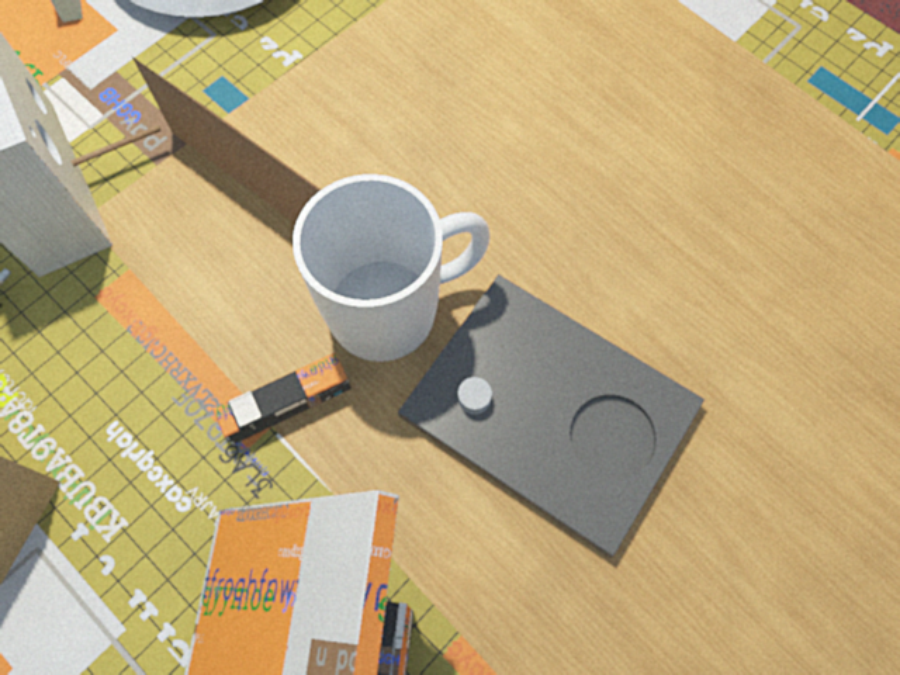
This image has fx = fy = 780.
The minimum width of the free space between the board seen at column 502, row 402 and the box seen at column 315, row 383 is 3 centimetres.
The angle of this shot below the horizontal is 69 degrees.
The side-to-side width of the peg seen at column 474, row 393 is 2 centimetres.
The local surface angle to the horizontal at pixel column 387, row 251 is 85 degrees.
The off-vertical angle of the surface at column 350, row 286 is 90 degrees.
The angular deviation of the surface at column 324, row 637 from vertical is 41 degrees.
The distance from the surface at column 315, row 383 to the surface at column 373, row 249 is 8 centimetres.
